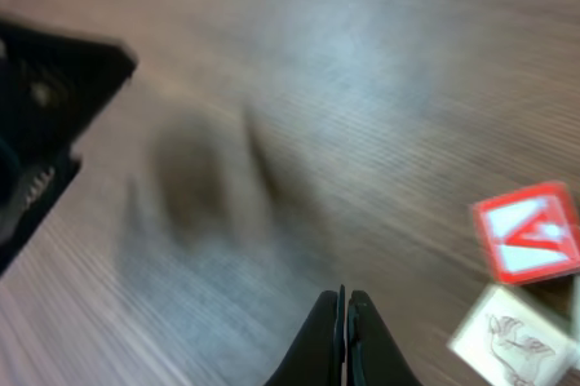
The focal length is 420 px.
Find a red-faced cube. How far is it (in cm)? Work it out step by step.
Position in the image: (527, 222)
Opposite edges: (519, 191), (546, 277)
Span in pixels = √((546 − 519)² + (277 − 191)²) = 90 px
Physical span ≈ 3.0 cm
Distance = focal length × physical span ÷ span in pixels = 420 × 3.0 ÷ 90 = 14.0 cm
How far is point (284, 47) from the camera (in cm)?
24.0
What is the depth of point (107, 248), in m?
0.28
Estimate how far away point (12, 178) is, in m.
0.13
